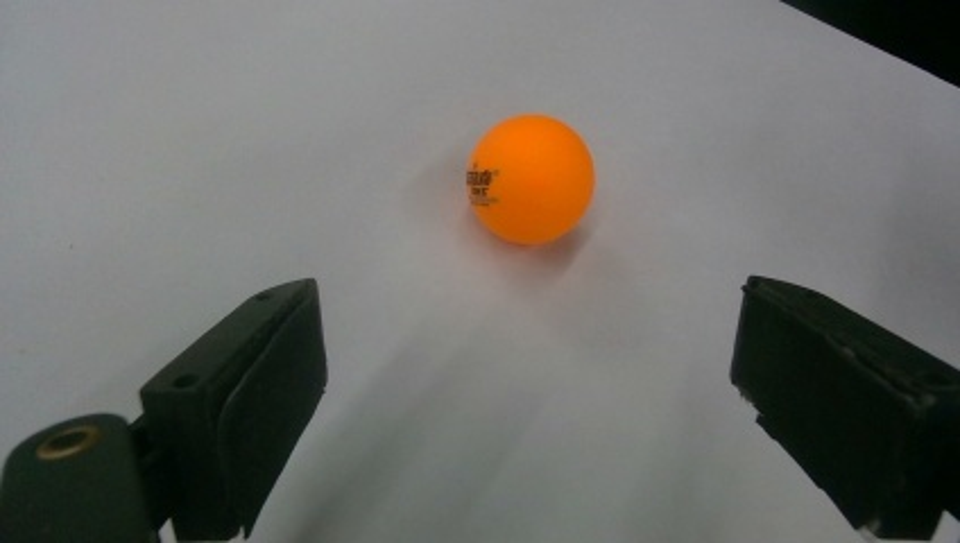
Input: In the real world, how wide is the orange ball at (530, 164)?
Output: About 1.4 inches
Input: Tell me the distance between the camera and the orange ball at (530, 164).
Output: About 5.4 inches
